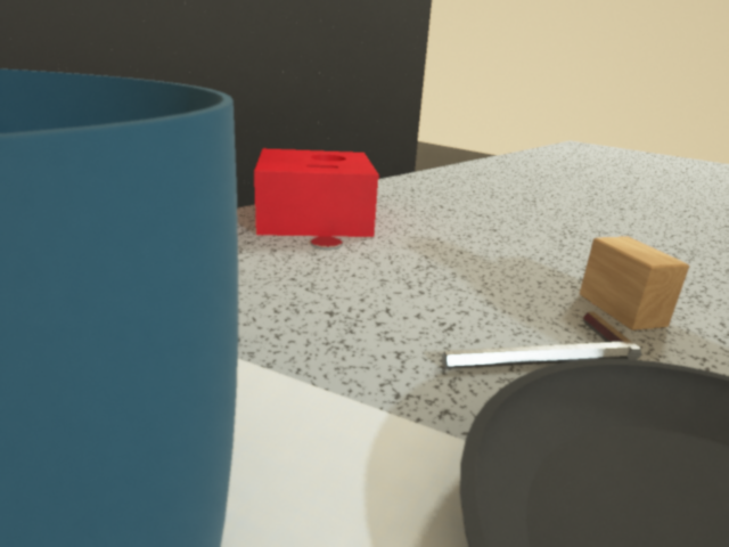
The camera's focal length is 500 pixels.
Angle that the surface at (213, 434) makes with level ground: 86 degrees
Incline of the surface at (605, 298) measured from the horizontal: 90 degrees
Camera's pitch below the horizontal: 23 degrees
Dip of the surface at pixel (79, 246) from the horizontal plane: 90 degrees
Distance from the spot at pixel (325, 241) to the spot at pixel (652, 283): 0.186m
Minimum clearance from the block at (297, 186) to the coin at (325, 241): 0.005m
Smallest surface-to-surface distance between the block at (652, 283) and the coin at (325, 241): 0.144m
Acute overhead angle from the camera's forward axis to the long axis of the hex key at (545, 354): 78 degrees
